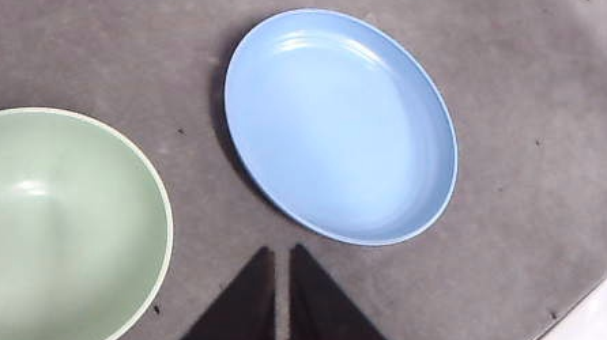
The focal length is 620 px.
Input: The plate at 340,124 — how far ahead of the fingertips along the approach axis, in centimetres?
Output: 35.4 cm
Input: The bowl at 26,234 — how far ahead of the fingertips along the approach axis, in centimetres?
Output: 21.0 cm
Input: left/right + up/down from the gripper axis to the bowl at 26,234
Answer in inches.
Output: 6.0 in left; 4.8 in down
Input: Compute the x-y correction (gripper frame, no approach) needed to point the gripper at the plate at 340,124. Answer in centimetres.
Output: 4.4 cm right; 10.7 cm down
